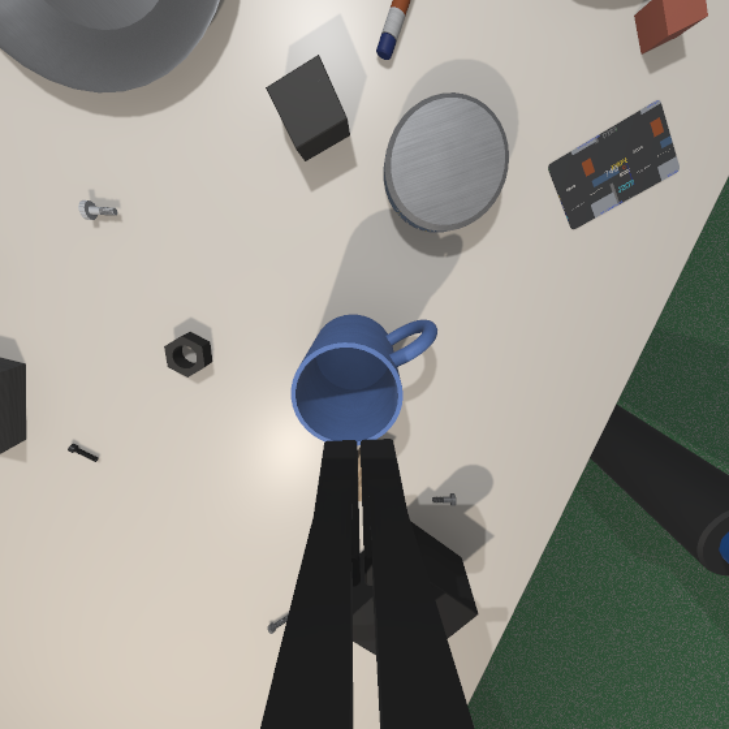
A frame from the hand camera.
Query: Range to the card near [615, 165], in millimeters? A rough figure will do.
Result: 277 mm, roughly.
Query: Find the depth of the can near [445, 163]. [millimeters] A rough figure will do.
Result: About 247 mm.
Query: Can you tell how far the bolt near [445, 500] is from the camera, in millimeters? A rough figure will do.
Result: The depth is 362 mm.
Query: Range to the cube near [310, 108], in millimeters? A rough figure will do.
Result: 235 mm from the camera.
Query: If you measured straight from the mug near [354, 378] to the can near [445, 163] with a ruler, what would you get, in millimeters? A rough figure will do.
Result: That's roughly 181 mm.
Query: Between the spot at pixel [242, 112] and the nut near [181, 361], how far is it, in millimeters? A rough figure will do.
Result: Estimated: 203 mm.
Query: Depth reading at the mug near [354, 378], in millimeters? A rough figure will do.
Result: Maybe 328 mm.
